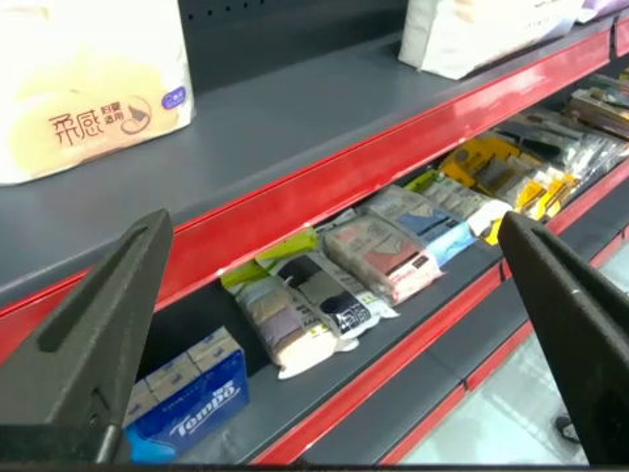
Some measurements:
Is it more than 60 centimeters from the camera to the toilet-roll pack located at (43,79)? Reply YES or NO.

NO

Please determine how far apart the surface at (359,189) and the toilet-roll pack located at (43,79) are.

21.4 centimeters

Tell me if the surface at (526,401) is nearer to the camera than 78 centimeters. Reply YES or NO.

NO

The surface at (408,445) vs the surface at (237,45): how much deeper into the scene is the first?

51.7 centimeters

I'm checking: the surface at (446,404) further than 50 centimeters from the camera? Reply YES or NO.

YES

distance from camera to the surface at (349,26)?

50.9 centimeters

